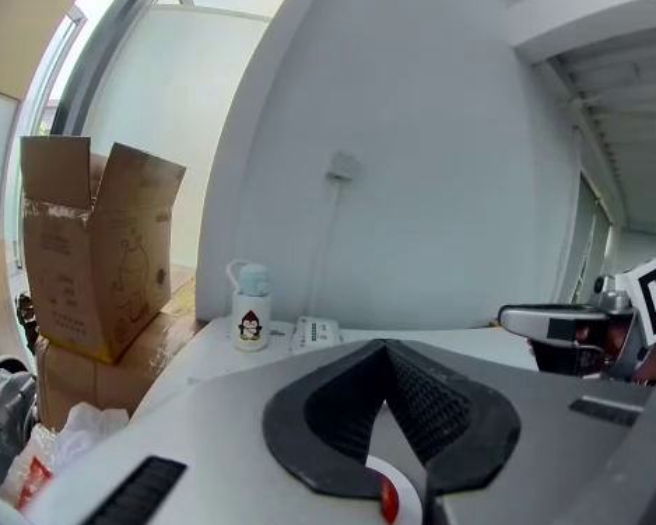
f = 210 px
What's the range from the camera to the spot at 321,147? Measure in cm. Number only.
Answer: 59.9
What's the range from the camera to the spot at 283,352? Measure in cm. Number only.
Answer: 48.2
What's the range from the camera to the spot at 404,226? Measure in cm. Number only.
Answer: 71.3
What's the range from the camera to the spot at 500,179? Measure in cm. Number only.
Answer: 75.0
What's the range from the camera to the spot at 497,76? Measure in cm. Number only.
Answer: 60.4
